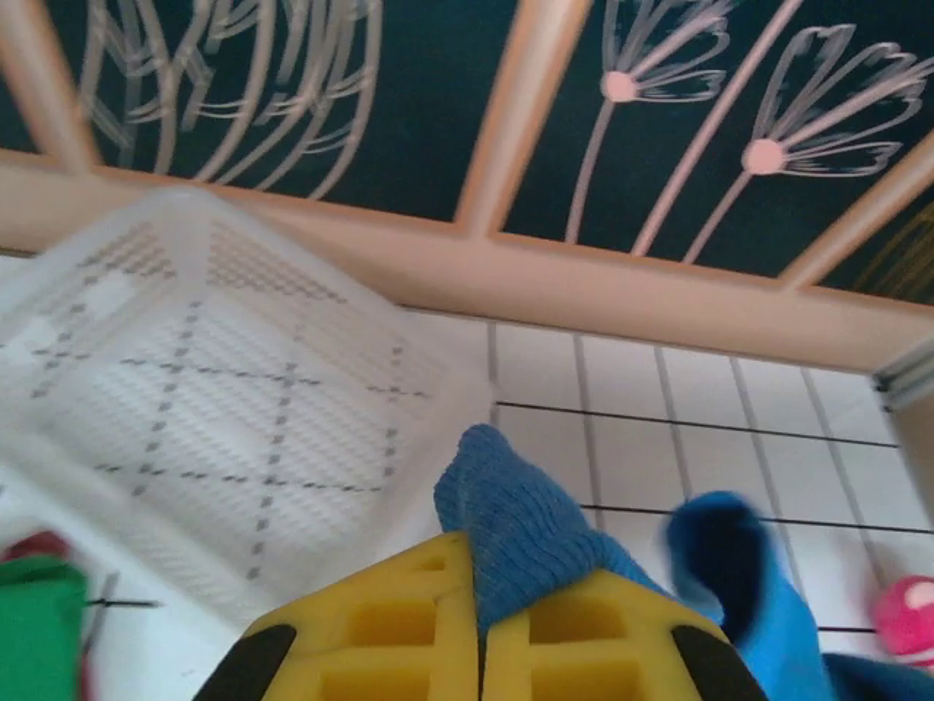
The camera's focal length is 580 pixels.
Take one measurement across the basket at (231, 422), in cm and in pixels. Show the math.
Actual size ≈ 26.9 cm
Edge pixels: (111, 562), (322, 262)
Size in pixels = √((322 − 111)² + (562 − 262)²) = 367 px
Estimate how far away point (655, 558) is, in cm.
53.2
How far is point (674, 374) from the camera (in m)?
0.655
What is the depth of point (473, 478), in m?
0.090
